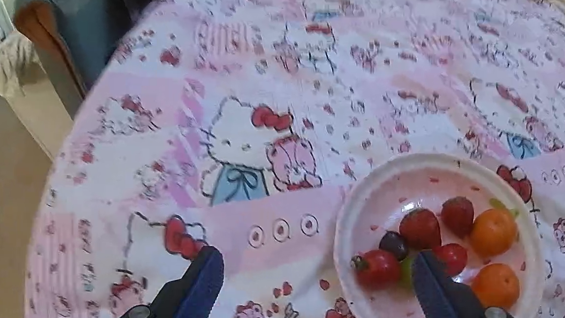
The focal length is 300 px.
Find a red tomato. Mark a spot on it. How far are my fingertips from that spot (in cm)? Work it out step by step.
Where the fingertips would meet: at (315, 252), depth ≈ 13.1 cm
Red tomato: at (378, 269), depth ≈ 21.2 cm
Ahead = object depth − fingertip depth = 21.2 − 13.1 = 8.1 cm
Right of the fingertips ≈ 4.6 cm
Down from the fingertips ≈ 3.6 cm
Distance = √(ahead² + right² + down²) = √(8.1² + 4.6² + 3.6²) = 10.0 cm
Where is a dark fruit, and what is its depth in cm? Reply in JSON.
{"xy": [419, 227], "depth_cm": 23.3}
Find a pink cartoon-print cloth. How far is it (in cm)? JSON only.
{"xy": [231, 122], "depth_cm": 30.6}
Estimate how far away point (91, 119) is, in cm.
25.3
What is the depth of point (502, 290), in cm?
19.3
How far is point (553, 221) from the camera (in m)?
0.251
